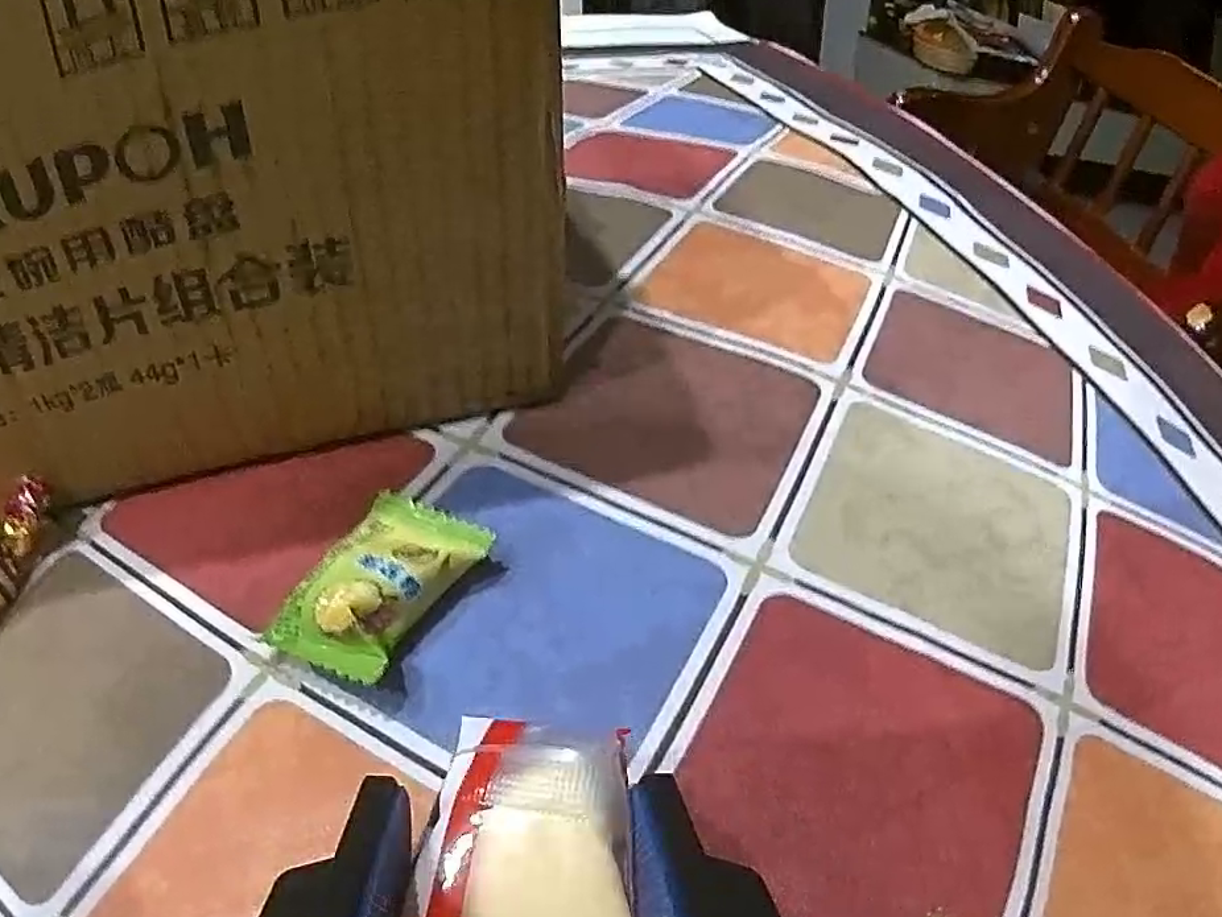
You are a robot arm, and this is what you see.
Estimate the green packet's real width, not how big it looks in the image. Report lengths in inches. Tell me briefly. Roughly 0.9 in.
From the camera, how far is the green packet in inches? Tell me briefly. 6.2 in or so.
